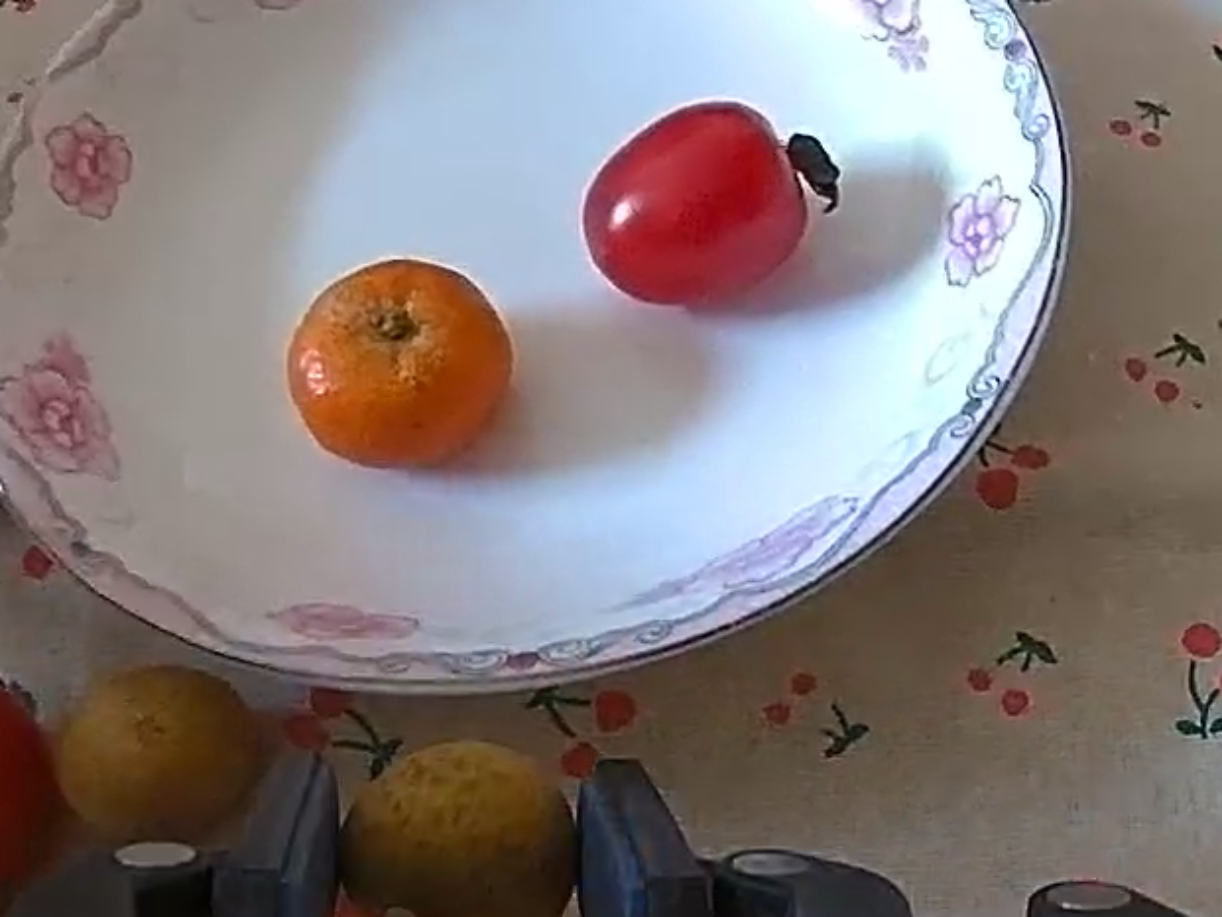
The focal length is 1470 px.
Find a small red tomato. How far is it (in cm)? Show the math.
Pixel: (703, 197)
Endpoints: (617, 289), (775, 132)
Size in the image = sqrt((775 - 617)^2 + (289 - 132)^2) = 223 px
True size ≈ 3.6 cm
Depth = focal length * true size / size in the image = 1470 * 3.6 / 223 = 23.7 cm
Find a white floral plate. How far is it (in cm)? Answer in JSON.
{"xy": [408, 56], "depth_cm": 28.5}
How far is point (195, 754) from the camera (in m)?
0.206
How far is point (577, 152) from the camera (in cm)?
26.5
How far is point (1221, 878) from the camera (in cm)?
18.1
